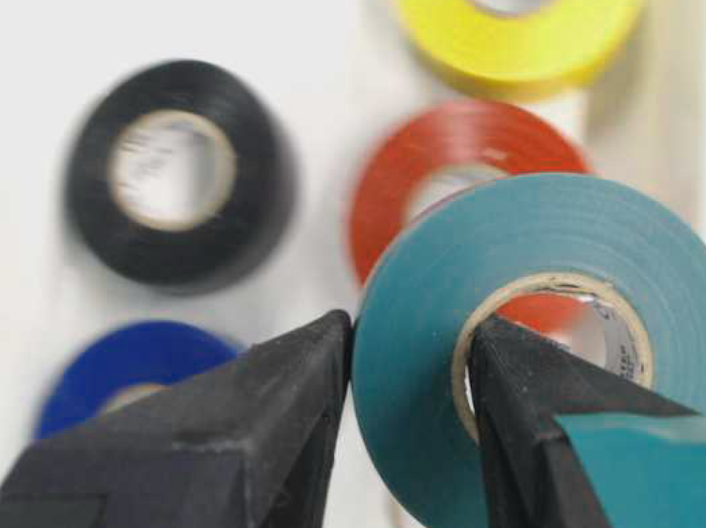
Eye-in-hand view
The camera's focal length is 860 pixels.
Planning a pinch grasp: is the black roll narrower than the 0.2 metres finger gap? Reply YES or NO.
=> YES
